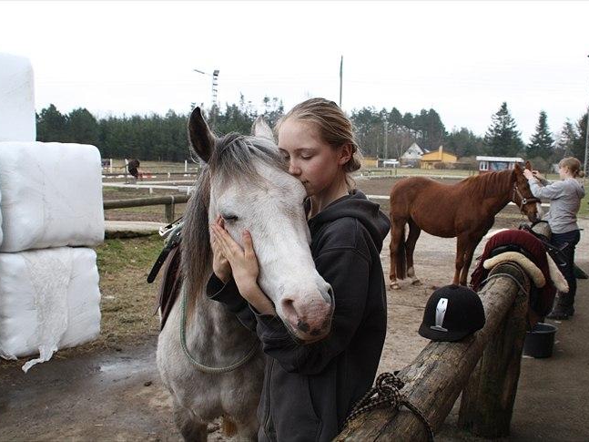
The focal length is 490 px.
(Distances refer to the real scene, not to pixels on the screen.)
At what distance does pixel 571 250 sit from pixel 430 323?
492 cm

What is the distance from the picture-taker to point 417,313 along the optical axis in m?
6.19

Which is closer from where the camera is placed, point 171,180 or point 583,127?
point 171,180

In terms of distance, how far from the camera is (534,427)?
10.8ft

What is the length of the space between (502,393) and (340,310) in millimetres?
2439

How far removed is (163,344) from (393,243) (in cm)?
579

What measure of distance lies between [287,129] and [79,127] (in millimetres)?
38445

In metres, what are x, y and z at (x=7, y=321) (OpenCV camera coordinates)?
(-2.36, 0.82, 4.07)

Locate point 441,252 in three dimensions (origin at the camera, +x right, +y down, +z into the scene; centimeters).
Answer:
(316, 69, 1045)

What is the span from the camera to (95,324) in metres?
4.71

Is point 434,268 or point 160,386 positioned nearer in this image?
point 160,386

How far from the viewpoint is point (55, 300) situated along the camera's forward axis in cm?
425

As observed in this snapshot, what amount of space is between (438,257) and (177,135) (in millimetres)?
35754

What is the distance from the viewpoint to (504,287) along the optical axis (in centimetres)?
288

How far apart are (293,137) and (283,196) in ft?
0.58

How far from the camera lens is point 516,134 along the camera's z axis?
72794 mm

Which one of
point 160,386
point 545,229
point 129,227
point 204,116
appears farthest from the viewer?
point 129,227

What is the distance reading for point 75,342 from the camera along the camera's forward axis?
4549 mm

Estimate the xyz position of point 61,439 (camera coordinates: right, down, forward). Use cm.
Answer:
(-148, 138, 312)

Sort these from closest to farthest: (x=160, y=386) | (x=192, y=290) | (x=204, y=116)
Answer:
(x=204, y=116)
(x=192, y=290)
(x=160, y=386)

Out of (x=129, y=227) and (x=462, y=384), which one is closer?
(x=462, y=384)

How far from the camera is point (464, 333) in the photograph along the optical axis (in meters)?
1.94

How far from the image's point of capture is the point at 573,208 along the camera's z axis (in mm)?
5922
